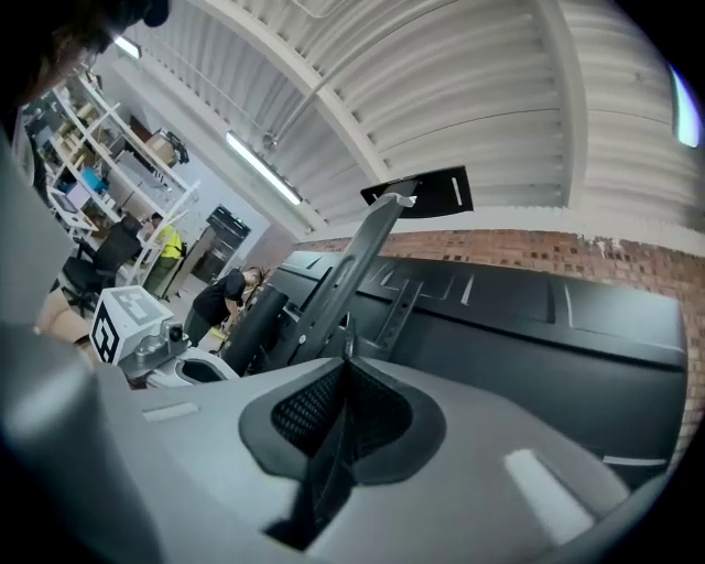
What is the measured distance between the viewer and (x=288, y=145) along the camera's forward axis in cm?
157.9

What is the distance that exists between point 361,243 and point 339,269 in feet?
0.163

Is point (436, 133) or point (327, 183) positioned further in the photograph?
point (327, 183)

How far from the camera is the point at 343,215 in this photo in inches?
90.08

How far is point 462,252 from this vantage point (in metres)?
0.909

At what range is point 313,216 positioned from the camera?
260.1cm

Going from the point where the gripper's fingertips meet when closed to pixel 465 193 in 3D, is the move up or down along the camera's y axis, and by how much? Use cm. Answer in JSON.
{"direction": "up", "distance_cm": 21.0}

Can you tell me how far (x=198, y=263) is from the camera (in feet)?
10.851

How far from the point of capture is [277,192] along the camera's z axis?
238.9 cm

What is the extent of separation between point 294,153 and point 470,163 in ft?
6.086

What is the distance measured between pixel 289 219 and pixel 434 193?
2875 millimetres

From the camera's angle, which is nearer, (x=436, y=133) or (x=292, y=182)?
(x=436, y=133)

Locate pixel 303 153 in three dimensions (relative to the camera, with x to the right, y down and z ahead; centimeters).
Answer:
(-56.0, -144.7, 160.5)

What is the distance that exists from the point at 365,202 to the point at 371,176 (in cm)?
51.9

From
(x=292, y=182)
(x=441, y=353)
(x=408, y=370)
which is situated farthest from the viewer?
(x=292, y=182)

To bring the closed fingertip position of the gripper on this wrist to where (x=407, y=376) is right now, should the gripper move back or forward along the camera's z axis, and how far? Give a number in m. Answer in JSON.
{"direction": "back", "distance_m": 0.026}

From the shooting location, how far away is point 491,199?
0.982 metres

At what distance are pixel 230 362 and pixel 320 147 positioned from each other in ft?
6.382

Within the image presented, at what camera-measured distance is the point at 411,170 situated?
3.997 ft

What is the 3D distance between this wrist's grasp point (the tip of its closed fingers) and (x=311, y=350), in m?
0.096

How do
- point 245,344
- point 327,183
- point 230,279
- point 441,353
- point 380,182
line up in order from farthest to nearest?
point 327,183 > point 230,279 > point 380,182 > point 245,344 > point 441,353

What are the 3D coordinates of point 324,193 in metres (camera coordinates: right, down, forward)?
(-0.373, -1.159, 2.082)

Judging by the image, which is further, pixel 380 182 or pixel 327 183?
pixel 327 183

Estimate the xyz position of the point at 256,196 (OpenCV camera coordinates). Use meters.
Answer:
(-1.527, -1.309, 2.263)

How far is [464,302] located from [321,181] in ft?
7.165

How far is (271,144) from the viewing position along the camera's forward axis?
1230mm

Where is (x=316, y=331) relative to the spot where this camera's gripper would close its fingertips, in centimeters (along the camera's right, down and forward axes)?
(-3.7, 1.3, 9.2)
